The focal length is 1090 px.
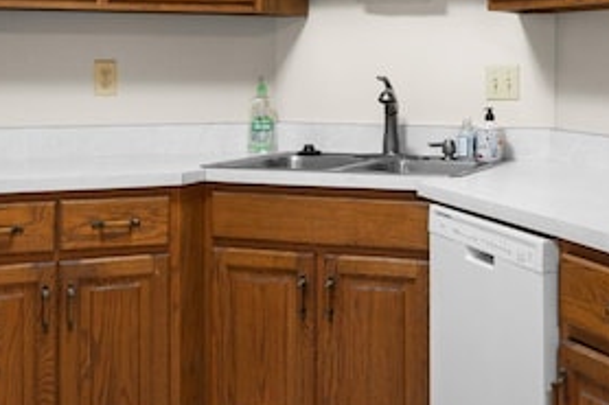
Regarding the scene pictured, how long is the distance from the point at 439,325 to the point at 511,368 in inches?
14.5

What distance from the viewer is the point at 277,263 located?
300cm

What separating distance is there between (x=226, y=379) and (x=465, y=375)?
86 centimetres

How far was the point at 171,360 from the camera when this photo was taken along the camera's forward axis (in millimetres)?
3067

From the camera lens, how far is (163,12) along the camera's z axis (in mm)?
3305

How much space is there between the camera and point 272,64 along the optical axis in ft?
11.9

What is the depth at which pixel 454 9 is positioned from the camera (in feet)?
10.8

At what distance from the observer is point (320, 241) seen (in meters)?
2.92

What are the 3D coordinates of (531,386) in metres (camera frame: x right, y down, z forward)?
(0.46, 0.37, 2.19)

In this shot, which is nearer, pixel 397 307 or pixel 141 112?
pixel 397 307

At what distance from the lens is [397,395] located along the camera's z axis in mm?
2885

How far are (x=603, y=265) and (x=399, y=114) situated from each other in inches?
61.5

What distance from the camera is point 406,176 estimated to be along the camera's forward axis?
2.89 meters

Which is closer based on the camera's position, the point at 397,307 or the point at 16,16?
the point at 397,307

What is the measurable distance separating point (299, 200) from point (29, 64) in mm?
1049

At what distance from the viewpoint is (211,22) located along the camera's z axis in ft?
11.7

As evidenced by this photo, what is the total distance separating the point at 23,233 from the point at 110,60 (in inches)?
31.5

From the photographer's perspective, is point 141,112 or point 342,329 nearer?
point 342,329

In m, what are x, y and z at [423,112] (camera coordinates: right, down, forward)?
(0.37, -0.28, 3.39)

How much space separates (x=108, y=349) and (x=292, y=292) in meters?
0.50

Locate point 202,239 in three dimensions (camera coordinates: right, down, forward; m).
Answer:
(-0.28, 0.10, 3.10)
